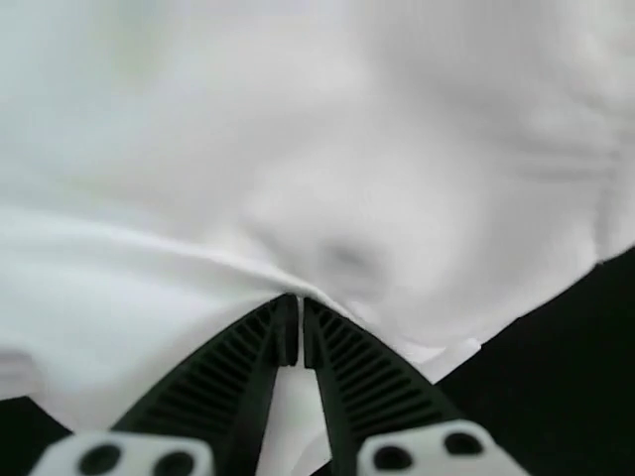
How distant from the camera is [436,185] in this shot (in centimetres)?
12.4

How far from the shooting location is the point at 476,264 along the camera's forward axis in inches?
5.09

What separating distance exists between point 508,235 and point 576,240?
1.8 centimetres

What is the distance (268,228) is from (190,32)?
5.2cm

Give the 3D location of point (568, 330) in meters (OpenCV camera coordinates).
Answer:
(0.074, 0.029, 0.132)

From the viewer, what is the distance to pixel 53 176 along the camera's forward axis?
11.8cm

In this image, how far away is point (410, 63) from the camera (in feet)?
0.37

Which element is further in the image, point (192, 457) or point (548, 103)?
point (548, 103)

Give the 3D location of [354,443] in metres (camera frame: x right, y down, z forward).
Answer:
(0.007, 0.037, 0.079)

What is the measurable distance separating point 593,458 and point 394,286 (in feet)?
0.29

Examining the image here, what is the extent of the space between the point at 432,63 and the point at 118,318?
0.351 ft

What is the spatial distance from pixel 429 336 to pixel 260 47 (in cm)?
9.3

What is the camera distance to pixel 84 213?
12.2cm

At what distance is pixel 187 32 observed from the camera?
10.7 cm

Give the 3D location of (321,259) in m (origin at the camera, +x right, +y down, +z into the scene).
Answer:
(0.003, 0.008, 0.128)

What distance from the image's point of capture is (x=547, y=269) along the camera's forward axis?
0.13 m

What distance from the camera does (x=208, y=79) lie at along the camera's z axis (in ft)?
0.36

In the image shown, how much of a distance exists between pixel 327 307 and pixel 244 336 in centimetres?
2.3

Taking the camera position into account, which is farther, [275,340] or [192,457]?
[275,340]

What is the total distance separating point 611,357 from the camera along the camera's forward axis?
134mm
